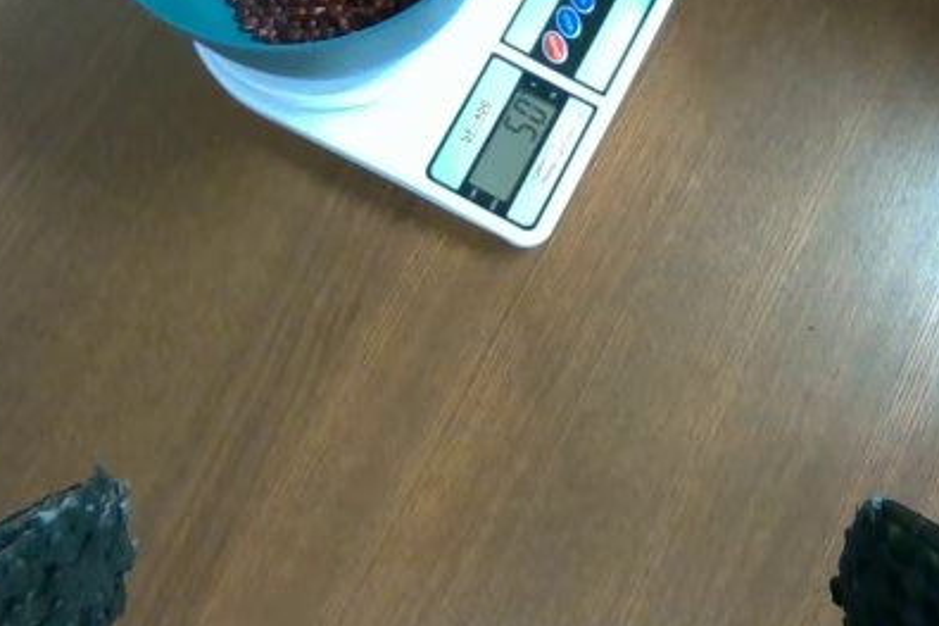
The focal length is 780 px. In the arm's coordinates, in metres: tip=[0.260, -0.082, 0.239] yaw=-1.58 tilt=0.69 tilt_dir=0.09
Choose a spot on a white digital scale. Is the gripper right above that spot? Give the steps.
White digital scale: at (479, 120)
Going straight down, the gripper lands at: (540, 470)
Offset right in the picture ≈ -0.027 m
Offset up in the picture ≈ 0.155 m
Picture right, in the arm's axes = (cos(yaw), sin(yaw)) = (cos(-1.58), sin(-1.58)) = (-0.009, -1.000)
Picture up, in the arm's axes = (-sin(yaw), cos(yaw)) = (1.000, -0.009)
Move = offset right · picture right + offset up · picture up = -0.027 · (-0.009, -1.000) + 0.155 · (1.000, -0.009) = (0.155, 0.026) m
Goal = tip + move = (0.260, -0.082) + (0.155, 0.026) = (0.415, -0.056) m
Length of the move = √(0.155² + 0.026²) = 0.157 m
Lined up (within 0.02 m)? 0.157 ≥ 0.02, so no
